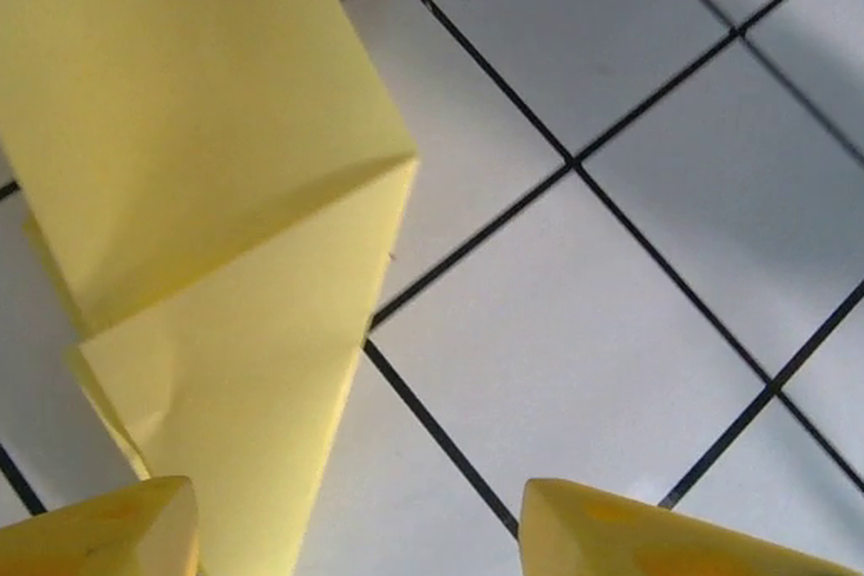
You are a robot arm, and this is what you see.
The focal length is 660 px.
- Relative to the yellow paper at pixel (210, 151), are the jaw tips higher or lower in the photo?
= lower
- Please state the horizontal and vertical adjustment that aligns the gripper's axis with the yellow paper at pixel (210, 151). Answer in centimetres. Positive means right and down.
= [-3.8, -2.3]
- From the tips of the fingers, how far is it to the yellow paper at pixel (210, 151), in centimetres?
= 10.9
